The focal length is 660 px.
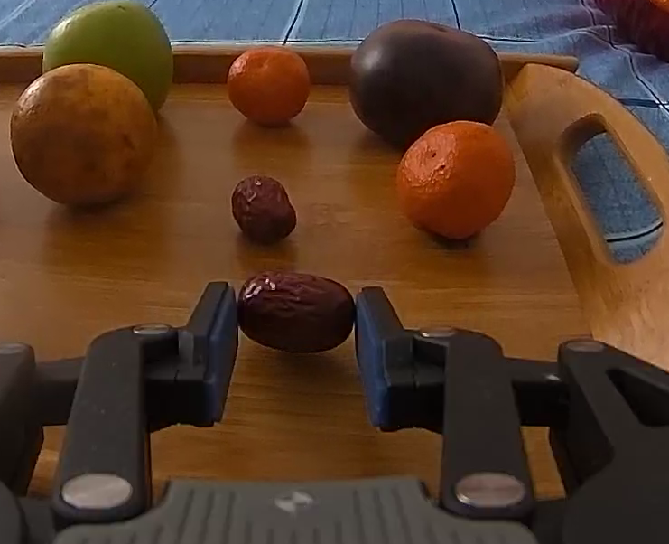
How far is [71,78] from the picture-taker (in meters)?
0.219

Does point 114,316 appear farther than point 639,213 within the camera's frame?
No

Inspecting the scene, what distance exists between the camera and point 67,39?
261 millimetres

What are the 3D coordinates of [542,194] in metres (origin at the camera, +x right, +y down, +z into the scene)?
(0.081, -0.028, 0.253)

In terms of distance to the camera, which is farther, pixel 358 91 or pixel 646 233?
pixel 358 91

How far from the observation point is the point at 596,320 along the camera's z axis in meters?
0.194

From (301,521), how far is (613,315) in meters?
0.156

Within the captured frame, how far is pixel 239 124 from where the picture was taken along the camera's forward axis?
29.3cm

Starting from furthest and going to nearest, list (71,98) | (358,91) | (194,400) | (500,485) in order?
(358,91) > (71,98) > (194,400) > (500,485)

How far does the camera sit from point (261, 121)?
289 mm

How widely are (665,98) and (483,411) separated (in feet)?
1.050

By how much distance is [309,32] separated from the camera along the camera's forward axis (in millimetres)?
412

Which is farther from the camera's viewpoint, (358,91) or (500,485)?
(358,91)

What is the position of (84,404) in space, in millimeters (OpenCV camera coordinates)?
(-30, 17, 77)

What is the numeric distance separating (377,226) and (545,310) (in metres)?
0.067

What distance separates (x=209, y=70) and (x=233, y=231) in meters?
0.129

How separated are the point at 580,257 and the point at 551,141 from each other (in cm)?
6.9

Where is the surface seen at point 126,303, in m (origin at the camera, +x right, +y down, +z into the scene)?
(-0.064, 0.011, 0.204)

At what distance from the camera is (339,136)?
0.934ft

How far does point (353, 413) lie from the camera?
0.172 metres

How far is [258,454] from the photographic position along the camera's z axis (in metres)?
0.163

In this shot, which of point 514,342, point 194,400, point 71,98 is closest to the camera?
point 194,400

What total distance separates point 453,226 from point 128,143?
11.4 centimetres
